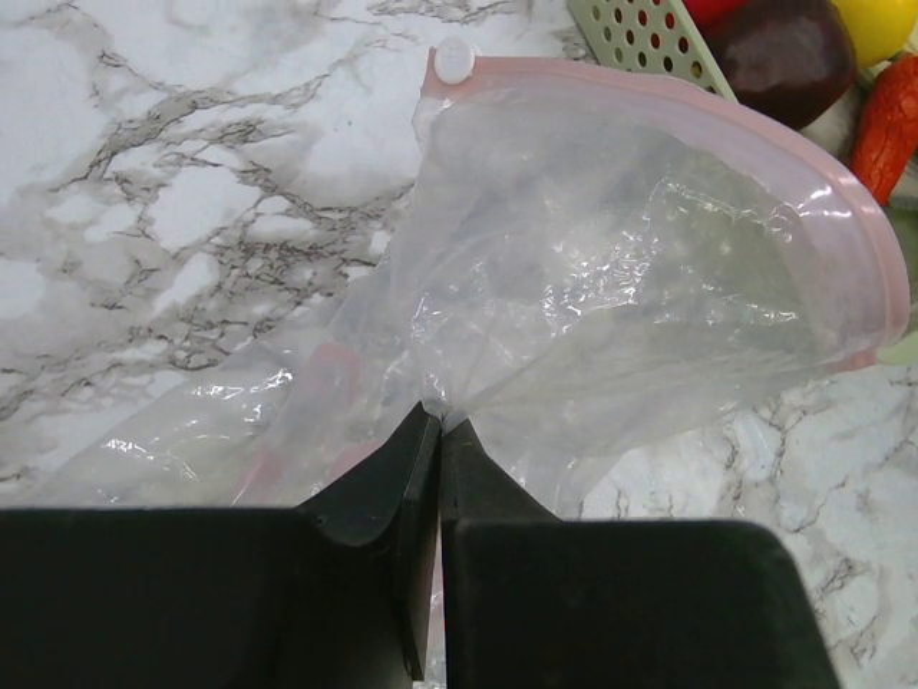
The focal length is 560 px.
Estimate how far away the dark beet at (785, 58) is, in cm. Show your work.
Actual size ~ 6.5 cm
Opposite edges: (733, 88), (843, 25)
Size in the image = sqrt((843 - 733)**2 + (88 - 25)**2) = 127 px
Depth = focal length * actual size / size in the image = 560 * 6.5 / 127 = 28.7 cm
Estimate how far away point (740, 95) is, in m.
0.282
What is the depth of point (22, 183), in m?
0.286
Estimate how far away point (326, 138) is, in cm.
31.9
